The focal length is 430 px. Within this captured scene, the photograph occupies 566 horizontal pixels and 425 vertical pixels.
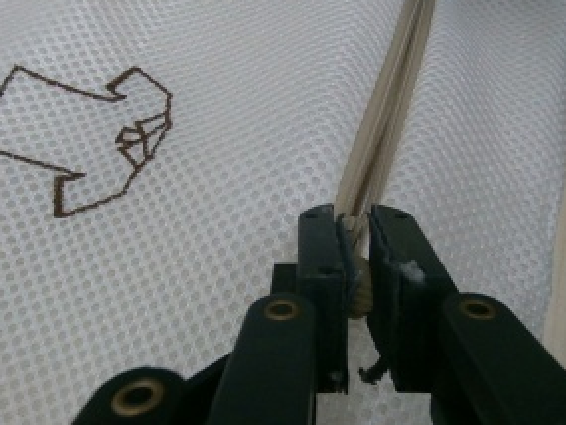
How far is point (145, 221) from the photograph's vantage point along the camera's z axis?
0.439ft

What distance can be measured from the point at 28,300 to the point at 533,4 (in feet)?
0.72

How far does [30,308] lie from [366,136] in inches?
4.58

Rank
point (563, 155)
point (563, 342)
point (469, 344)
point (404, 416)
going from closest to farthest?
point (469, 344), point (404, 416), point (563, 342), point (563, 155)

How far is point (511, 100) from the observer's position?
0.539 ft

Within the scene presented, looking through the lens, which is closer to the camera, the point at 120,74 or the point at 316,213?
the point at 316,213

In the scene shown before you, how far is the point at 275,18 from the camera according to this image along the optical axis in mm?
188

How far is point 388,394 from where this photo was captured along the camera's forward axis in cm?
9.6

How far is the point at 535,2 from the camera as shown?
182mm

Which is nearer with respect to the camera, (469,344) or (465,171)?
(469,344)

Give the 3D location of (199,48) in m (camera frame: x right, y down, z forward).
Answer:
(-0.034, -0.067, 0.180)

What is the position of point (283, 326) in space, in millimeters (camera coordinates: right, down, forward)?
(0, 18, 68)

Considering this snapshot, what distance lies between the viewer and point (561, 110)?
164 millimetres

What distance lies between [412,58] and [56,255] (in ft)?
0.48

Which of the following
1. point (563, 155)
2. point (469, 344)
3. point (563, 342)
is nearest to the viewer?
point (469, 344)

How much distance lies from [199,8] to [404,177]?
12.1cm

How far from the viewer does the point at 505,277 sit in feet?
0.40

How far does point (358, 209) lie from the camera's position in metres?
0.14

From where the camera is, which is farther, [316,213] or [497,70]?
[497,70]

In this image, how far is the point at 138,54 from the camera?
17.3 centimetres

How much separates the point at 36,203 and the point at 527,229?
15.5 centimetres

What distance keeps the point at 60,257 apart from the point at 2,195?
2.8 centimetres

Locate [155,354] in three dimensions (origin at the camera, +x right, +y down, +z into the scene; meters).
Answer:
(-0.030, 0.034, 0.106)
